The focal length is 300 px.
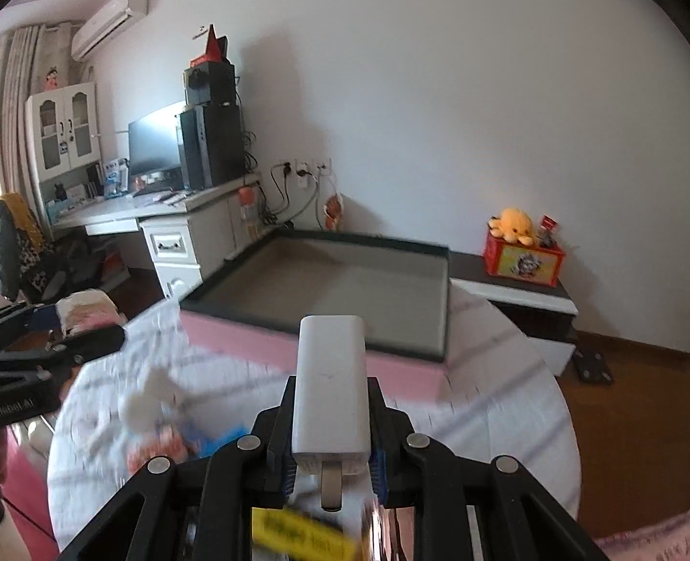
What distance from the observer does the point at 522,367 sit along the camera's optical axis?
0.270 metres

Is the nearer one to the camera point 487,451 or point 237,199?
point 487,451

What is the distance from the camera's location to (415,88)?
1035mm

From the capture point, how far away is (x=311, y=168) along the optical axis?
1.313 m

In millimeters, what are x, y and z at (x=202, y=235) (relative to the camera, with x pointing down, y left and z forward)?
(-182, 545, 1052)

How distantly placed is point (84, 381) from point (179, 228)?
866 millimetres

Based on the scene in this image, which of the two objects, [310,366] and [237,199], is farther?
[237,199]

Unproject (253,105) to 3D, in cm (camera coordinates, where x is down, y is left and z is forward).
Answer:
(-85.7, 42.4, 121.8)

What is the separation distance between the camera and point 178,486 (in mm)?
52

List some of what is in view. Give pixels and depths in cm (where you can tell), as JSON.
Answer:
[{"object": "white wall-mounted air conditioner", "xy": [110, 15]}, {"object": "dark flat monitor", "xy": [152, 143], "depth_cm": 125.6}]

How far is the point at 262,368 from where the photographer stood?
0.929ft

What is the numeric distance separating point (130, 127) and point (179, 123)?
0.657 meters

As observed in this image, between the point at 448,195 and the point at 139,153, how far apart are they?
1.641 meters

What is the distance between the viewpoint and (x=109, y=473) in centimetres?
15.3

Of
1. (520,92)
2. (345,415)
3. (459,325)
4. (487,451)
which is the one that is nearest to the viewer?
(345,415)

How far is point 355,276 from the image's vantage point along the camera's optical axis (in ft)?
1.443

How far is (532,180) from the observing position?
1063mm

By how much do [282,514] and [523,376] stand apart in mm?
258
